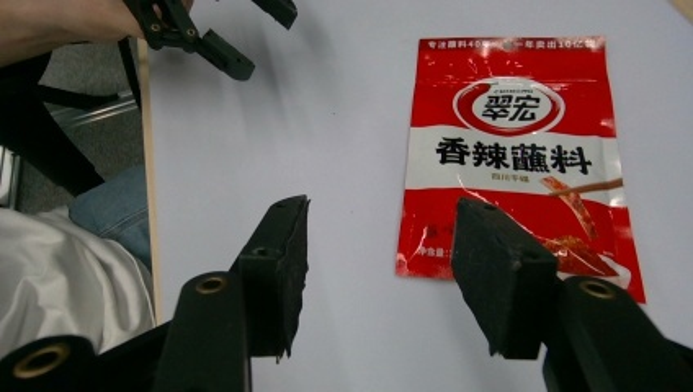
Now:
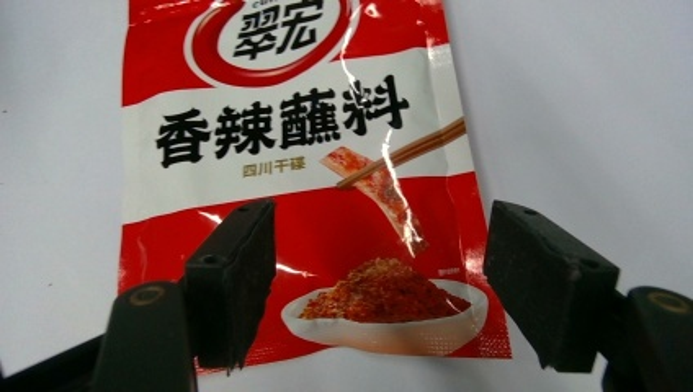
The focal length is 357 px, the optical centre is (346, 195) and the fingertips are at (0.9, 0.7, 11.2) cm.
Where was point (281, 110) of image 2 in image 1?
[512, 150]
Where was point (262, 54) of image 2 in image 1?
[499, 119]
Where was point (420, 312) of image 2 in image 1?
[590, 271]
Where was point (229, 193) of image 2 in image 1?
[483, 185]
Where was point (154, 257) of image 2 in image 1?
[429, 209]
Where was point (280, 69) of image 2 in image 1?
[511, 129]
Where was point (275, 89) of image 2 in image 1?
[508, 138]
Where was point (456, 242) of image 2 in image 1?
[613, 240]
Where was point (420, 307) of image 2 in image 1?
[590, 268]
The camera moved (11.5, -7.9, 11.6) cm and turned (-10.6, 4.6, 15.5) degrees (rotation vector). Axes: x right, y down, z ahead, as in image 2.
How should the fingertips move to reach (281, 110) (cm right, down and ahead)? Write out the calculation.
In image 1: (512, 150)
Lens distortion: small
With the camera's turn undone = (512, 150) rotated by (10.6, -4.6, -15.5) degrees = (459, 43)
Parallax in x = 459 − 281 = 178 px
Pixels from centre = 459 − 346 = 113 px
Depth = (focal length × move right − pixels from centre × move ahead) / parallax = (357 × 11.5 − 113 × 11.6) / 178 = (4105.5 − 1310.8) / 178 = 2794.7 / 178 = 15.7 cm
Right of the camera = (x − centre x) × depth / focal length = (281 − 346) × 15.7 / 357 = -2.9 cm
Down from the camera = (y − centre y) × depth / focal length = (110 − 195) × 15.7 / 357 = -3.7 cm
From the fingertips = (right, down, depth) − fingertips = (-2.9, -3.7, 15.7) − (0.9, 0.7, 11.2) = (-3.8, -4.4, 4.5) cm
Between the fingers? no
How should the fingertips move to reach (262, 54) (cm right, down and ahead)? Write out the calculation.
In image 1: (499, 119)
Lens distortion: small
With the camera's turn undone = (499, 119) rotated by (10.6, -4.6, -15.5) degrees = (440, 13)
Parallax in x = 440 − 262 = 178 px
Pixels from centre = 440 − 346 = 94 px
Depth = (focal length × move right − pixels from centre × move ahead) / parallax = (357 × 11.5 − 94 × 11.6) / 178 = (4105.5 − 1090.4) / 178 = 3015.1 / 178 = 16.9 cm
Right of the camera = (x − centre x) × depth / focal length = (262 − 346) × 16.9 / 357 = -4.0 cm
Down from the camera = (y − centre y) × depth / focal length = (54 − 195) × 16.9 / 357 = -6.7 cm
From the fingertips = (right, down, depth) − fingertips = (-4.0, -6.7, 16.9) − (0.9, 0.7, 11.2) = (-4.9, -7.4, 5.7) cm
Between the fingers? no
